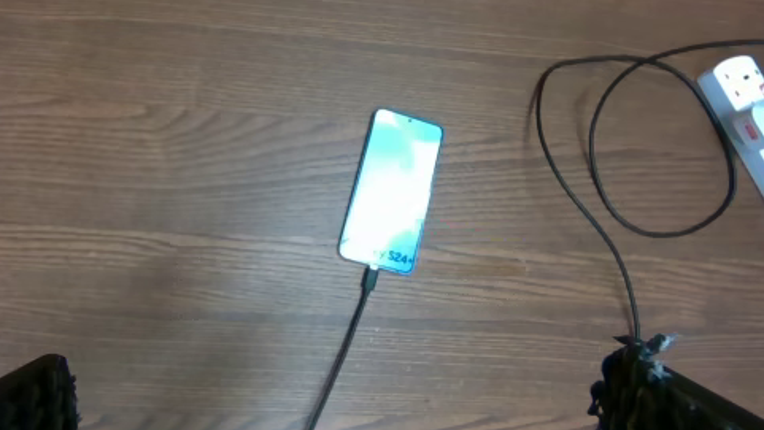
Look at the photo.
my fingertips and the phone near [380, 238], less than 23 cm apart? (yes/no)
No.
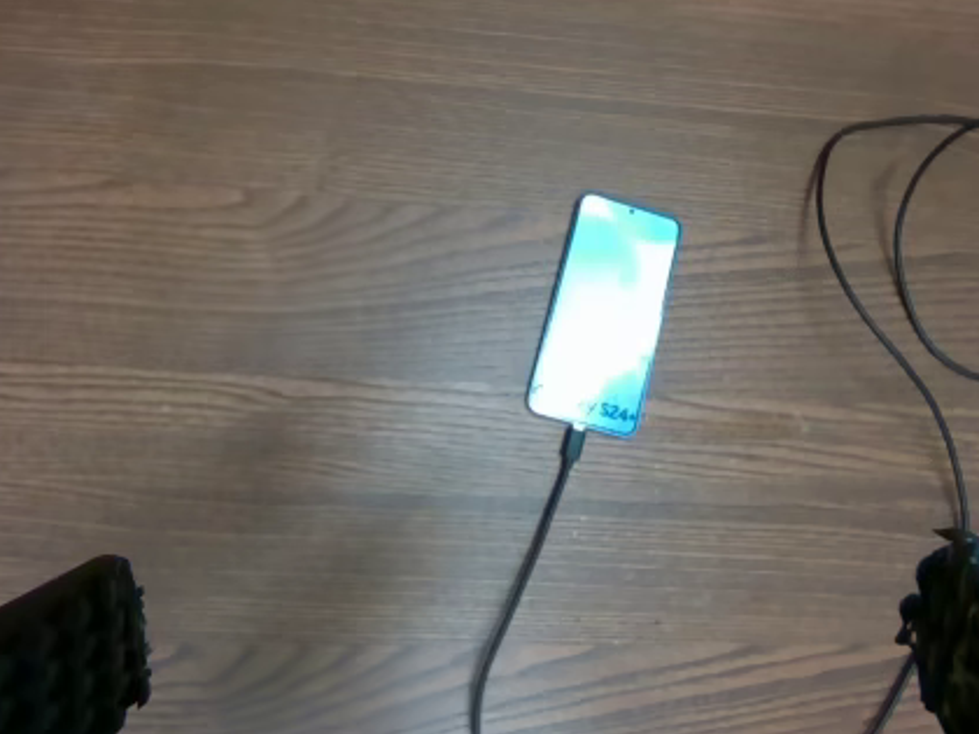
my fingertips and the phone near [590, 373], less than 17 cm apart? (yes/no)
No.
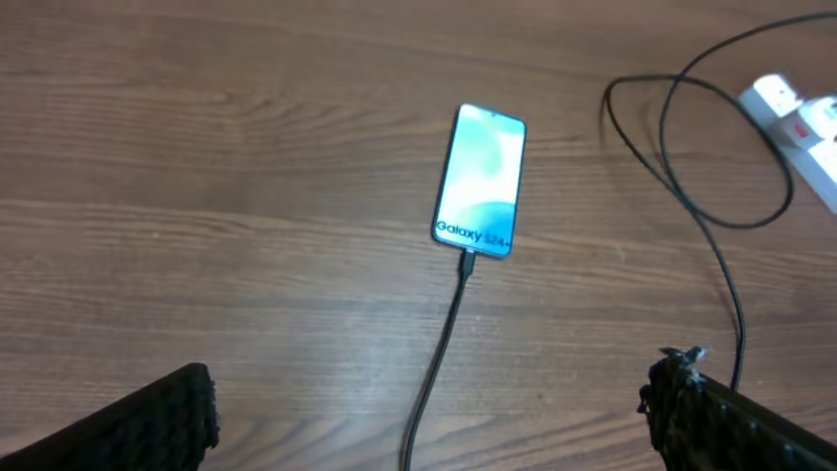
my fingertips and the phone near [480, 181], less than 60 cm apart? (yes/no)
Yes.
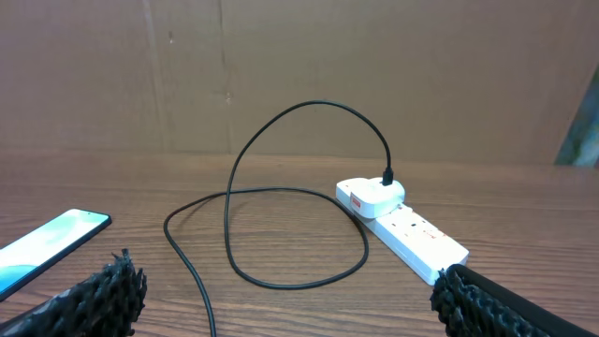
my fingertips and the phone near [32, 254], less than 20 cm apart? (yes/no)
No.
